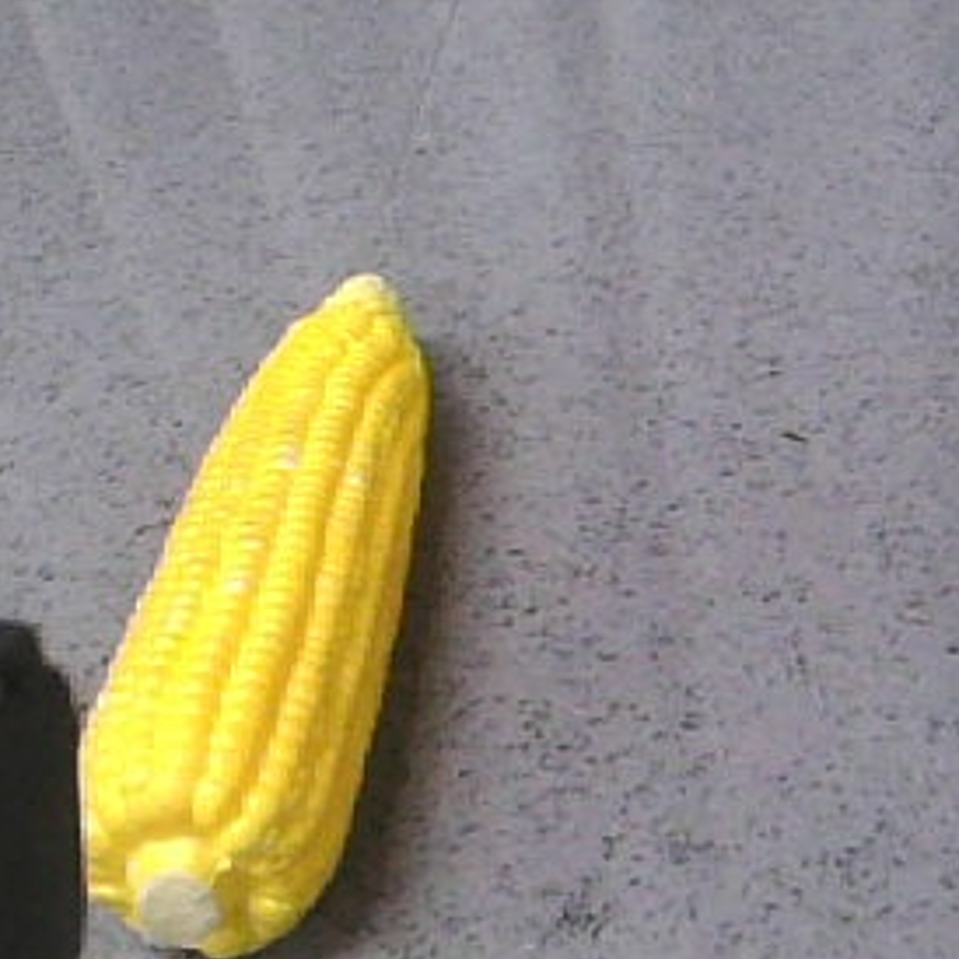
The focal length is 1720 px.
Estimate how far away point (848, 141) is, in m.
0.515
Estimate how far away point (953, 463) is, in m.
0.391
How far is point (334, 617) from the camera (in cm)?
31.8
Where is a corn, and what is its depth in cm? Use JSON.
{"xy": [225, 747], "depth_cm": 28.6}
